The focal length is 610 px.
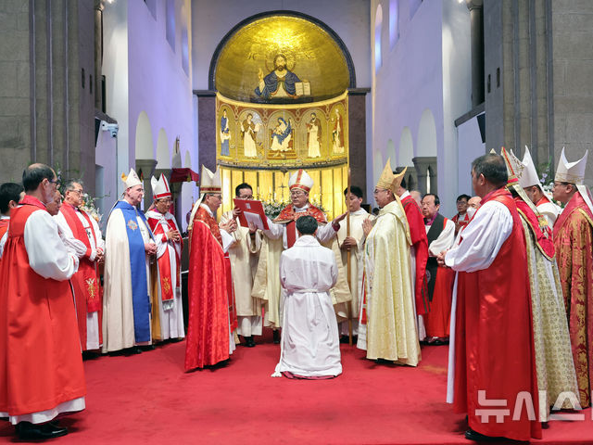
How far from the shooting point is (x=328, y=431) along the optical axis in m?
3.80

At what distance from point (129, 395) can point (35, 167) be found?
1970 mm

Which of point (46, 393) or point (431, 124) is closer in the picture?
point (46, 393)

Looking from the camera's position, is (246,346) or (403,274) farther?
(246,346)

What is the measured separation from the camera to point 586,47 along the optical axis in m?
7.08

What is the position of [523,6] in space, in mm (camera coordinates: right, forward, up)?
(2777, 7385, 2642)

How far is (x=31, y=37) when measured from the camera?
269 inches

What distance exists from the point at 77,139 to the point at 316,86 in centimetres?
1383

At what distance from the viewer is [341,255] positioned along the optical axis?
271 inches

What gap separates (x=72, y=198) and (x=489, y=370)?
441cm

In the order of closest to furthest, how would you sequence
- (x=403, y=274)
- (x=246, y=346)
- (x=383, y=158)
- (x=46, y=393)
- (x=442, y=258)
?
(x=46, y=393) < (x=442, y=258) < (x=403, y=274) < (x=246, y=346) < (x=383, y=158)

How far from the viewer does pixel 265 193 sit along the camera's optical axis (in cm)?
2009

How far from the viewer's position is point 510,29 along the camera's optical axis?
24.7 feet

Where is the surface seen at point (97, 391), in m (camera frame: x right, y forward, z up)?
(-1.59, 4.86, -1.35)

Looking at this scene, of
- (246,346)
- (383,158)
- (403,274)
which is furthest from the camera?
(383,158)

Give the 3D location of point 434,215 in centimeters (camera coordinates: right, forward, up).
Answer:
(160, 703, 8)

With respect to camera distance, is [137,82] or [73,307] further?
[137,82]

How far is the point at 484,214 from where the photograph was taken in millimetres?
3489

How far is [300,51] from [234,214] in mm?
14645

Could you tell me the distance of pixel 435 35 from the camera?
11504mm

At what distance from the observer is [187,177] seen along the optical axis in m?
7.76

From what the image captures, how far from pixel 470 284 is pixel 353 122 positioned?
51.0 feet

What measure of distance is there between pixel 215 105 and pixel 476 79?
9.91 m
